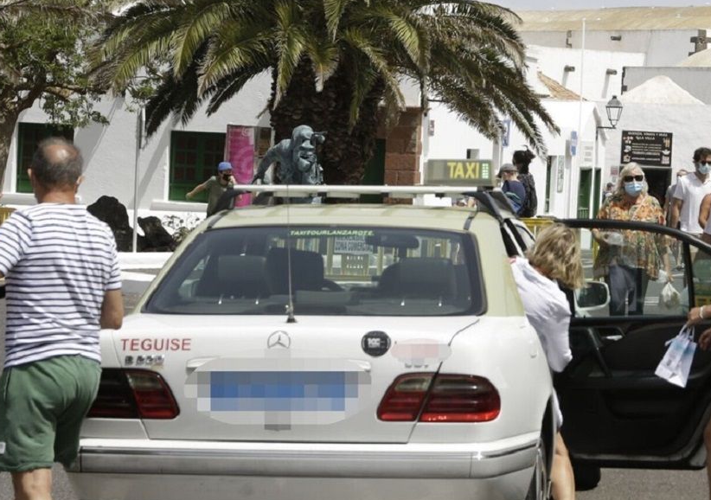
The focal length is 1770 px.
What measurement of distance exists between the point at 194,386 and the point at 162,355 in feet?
0.52

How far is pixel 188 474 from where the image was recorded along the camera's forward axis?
6.05 m

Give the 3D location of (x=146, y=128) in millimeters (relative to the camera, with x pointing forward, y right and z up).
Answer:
(29063, -3437, 2000)

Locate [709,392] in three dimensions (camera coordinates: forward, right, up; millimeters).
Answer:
(7781, 1546, -622)

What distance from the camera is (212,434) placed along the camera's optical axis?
6.09 m

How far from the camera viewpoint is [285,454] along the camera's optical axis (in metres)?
6.02

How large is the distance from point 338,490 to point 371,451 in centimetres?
17

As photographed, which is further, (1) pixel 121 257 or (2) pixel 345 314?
(1) pixel 121 257

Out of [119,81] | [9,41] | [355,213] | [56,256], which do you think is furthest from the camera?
[9,41]

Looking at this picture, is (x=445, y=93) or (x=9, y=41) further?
(x=9, y=41)

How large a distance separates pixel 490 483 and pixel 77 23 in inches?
920

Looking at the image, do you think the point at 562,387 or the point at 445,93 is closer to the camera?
the point at 562,387

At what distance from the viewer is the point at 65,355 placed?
18.8 ft

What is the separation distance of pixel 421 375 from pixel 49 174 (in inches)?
56.4

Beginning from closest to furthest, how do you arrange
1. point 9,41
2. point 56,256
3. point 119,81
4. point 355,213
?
point 56,256 < point 355,213 < point 119,81 < point 9,41

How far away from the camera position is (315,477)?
603 centimetres

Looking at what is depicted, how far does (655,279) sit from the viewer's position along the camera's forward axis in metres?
8.92

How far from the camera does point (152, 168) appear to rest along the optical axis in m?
39.9

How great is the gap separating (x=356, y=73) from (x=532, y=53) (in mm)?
27191

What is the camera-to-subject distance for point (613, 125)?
175 feet

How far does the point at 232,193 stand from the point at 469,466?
7.18ft

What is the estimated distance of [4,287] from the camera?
5.89 m

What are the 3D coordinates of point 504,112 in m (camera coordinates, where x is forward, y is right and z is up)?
(28.58, 2.40, 2.22)
